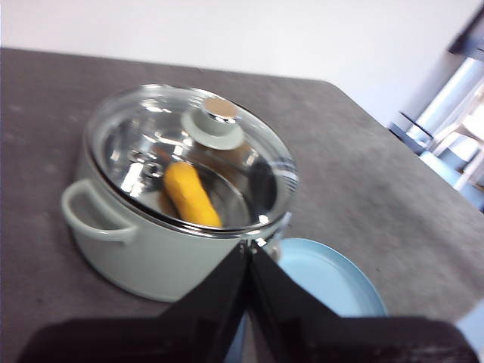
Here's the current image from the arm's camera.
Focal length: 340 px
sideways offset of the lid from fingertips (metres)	0.055 to the left
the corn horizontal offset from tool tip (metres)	0.067 to the left
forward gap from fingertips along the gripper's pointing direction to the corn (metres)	0.270
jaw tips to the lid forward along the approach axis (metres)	0.258
